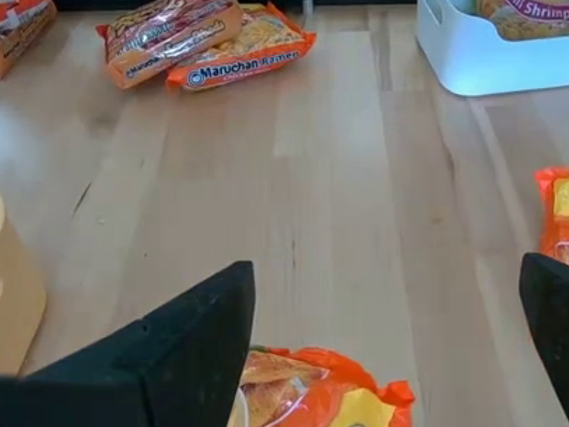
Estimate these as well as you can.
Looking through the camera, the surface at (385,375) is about 25.9 centimetres away.
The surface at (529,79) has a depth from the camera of 38.8 centimetres.
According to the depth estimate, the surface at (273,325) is 28.6 centimetres from the camera.
